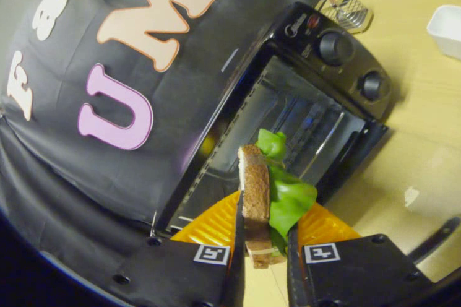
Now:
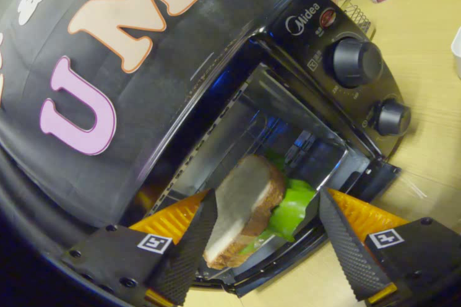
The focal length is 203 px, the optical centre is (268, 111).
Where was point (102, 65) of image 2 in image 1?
[135, 67]
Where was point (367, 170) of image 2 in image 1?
[364, 130]
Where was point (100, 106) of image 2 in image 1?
[137, 104]
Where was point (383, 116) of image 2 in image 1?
[367, 85]
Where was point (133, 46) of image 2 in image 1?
[162, 48]
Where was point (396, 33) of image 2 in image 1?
[391, 17]
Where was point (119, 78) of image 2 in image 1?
[152, 78]
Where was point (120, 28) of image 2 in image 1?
[147, 33]
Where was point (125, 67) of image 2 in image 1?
[157, 67]
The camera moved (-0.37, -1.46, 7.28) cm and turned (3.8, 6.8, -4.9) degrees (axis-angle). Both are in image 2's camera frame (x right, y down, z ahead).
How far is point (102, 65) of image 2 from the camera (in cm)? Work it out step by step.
Match in image 1: (135, 67)
Lens distortion: too large to triangulate
Depth by eye ≈ 41.6 cm
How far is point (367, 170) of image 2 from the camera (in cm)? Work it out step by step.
Match in image 1: (364, 130)
Lens distortion: too large to triangulate
Depth by eye ≈ 16.0 cm
